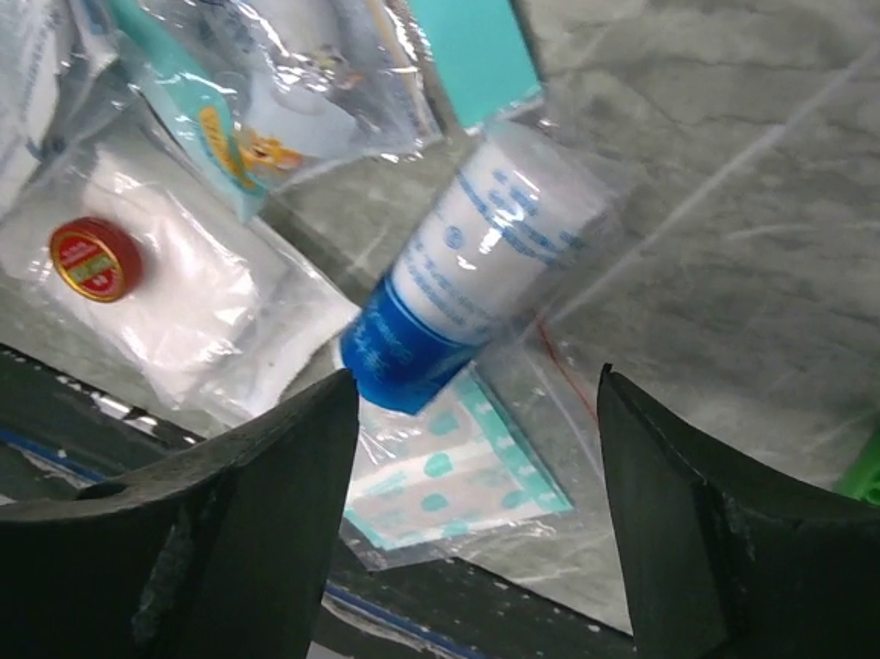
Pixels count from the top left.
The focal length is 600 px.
* **the orange cap @ (96, 257) width across:** 0.025m
* **the orange cap @ (96, 257) camera distance:** 0.172m
